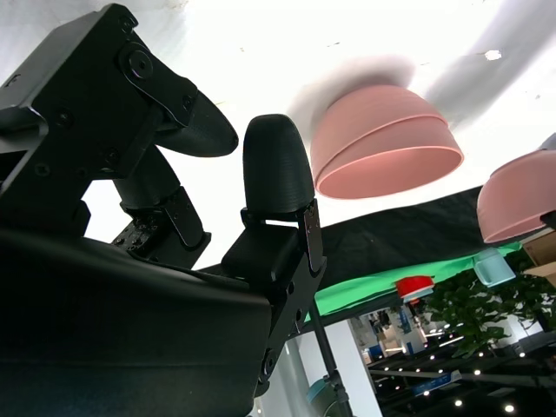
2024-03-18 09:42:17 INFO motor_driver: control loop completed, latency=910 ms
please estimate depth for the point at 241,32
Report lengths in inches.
It's roughly 8.1 inches from the lens.

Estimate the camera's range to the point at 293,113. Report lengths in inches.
Approximately 11.6 inches.

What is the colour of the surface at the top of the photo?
The surface is white, with some shadows and small marks.

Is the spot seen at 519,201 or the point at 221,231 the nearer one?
The spot seen at 519,201 is in front.

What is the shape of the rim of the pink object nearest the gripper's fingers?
The rim is round, appearing as an oval from this angle.

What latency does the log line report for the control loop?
The log line reports a latency of 910 ms.

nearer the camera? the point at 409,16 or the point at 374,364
Going with the point at 409,16.

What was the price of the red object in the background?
The photo cannot show that.

